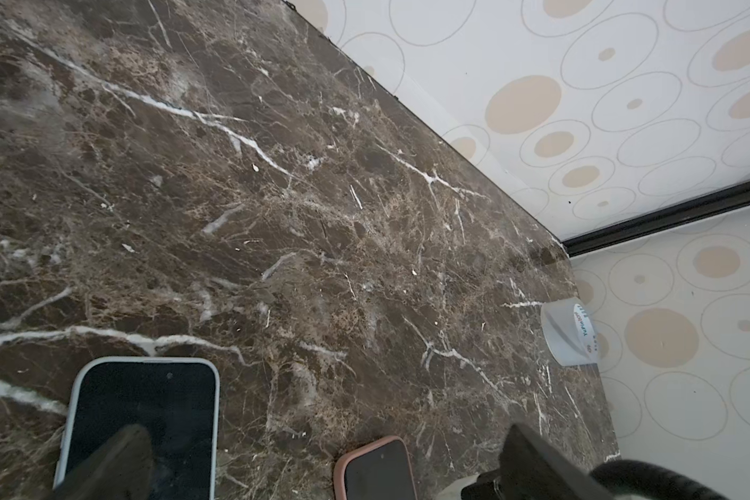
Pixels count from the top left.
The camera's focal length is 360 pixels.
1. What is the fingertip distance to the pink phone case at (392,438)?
~22.5 cm
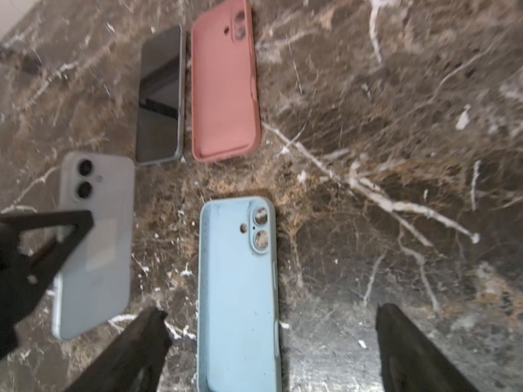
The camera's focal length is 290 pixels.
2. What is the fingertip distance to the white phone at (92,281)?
~23.2 cm
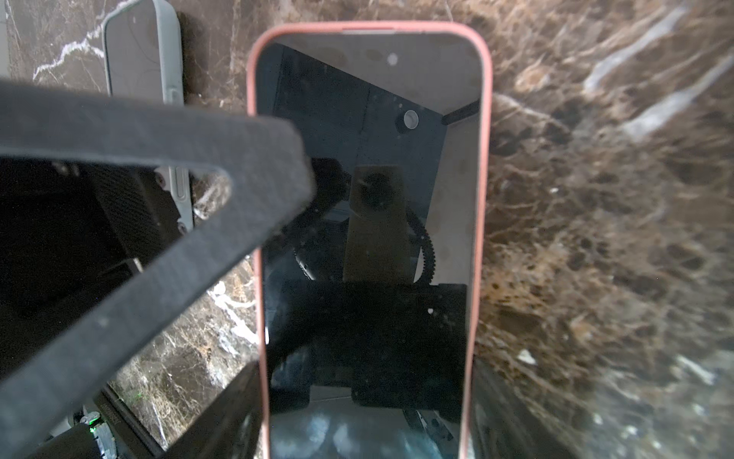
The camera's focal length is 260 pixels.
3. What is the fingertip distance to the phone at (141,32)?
~21.5 cm
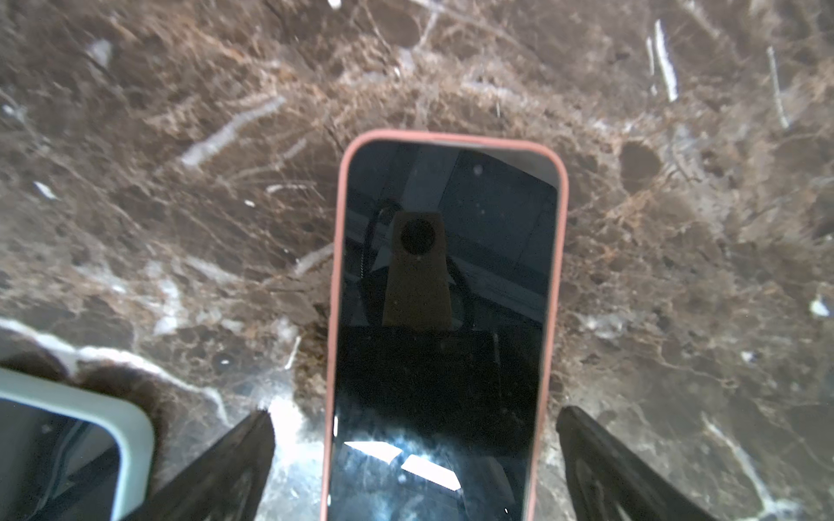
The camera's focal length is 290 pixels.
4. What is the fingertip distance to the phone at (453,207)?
~6.8 cm
